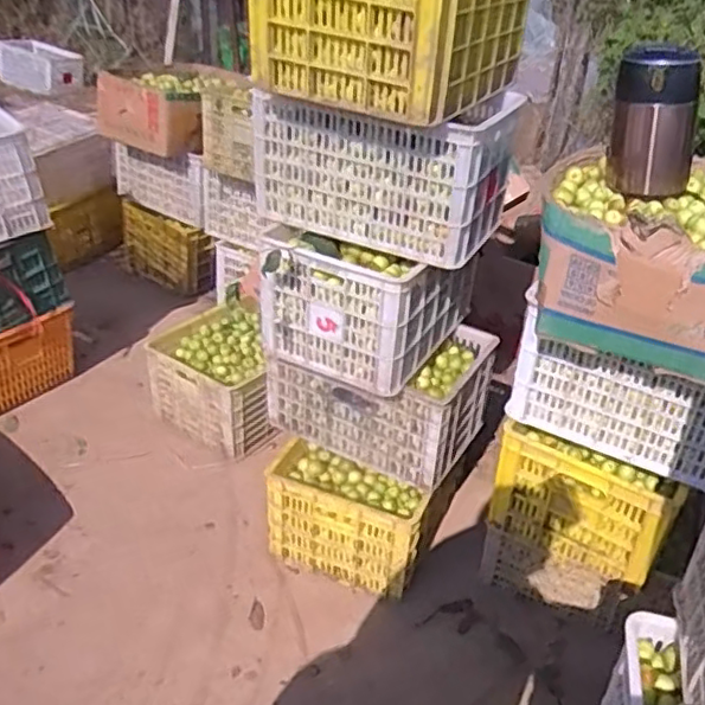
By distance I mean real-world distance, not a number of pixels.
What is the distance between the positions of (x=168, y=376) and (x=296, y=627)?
2.899 ft

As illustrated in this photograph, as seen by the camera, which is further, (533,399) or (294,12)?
(533,399)

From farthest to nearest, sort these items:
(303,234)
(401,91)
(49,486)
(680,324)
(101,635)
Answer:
(49,486) → (101,635) → (303,234) → (401,91) → (680,324)

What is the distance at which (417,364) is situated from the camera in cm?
159.2

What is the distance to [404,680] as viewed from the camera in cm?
157.9

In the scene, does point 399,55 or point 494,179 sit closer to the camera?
point 399,55

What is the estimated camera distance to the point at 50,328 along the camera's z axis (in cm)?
235.9

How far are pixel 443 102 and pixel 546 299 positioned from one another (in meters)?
0.378

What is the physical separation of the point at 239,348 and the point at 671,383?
1420 millimetres

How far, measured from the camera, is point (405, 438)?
1640mm

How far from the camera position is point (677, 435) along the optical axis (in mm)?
1293

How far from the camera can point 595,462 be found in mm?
1468

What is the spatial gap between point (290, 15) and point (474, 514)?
1451 millimetres

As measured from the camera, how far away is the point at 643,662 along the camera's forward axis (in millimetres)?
1024

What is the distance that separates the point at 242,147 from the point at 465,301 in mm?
1124

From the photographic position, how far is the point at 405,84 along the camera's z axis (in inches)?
46.01

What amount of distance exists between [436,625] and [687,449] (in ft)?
2.463

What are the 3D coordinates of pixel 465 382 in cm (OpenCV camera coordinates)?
(26.1, 6.7, 161.9)

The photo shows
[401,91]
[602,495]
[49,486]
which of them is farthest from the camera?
[49,486]

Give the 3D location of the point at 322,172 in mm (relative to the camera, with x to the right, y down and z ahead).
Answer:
(-55, -363, 1439)

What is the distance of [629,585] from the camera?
1.436 metres

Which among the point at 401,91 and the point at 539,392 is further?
the point at 539,392

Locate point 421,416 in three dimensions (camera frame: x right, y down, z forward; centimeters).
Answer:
(15.7, 14.0, 158.3)
